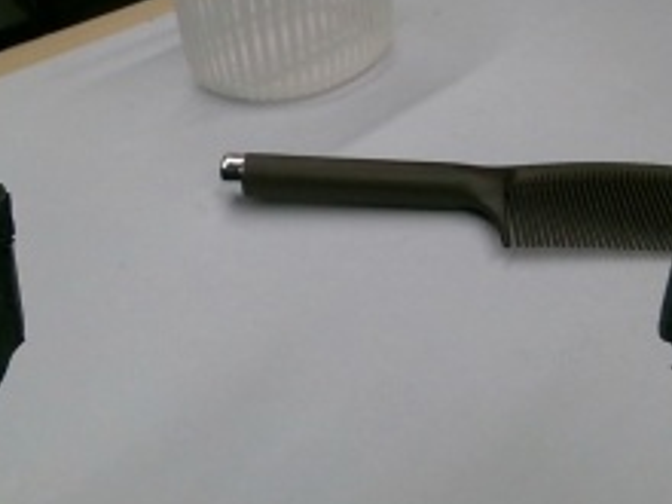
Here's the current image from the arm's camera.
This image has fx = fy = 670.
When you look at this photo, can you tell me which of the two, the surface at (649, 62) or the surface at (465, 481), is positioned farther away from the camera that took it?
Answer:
surface at (649, 62)
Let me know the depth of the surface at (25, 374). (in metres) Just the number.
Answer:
0.215
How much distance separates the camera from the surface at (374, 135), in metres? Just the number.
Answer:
0.319
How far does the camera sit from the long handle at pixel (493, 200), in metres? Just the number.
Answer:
0.263
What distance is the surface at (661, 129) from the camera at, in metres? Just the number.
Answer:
0.311
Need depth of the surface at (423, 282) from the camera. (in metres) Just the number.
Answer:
0.241
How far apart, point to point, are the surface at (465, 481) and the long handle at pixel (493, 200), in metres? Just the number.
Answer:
0.117
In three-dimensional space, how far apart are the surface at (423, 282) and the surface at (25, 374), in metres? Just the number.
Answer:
0.139
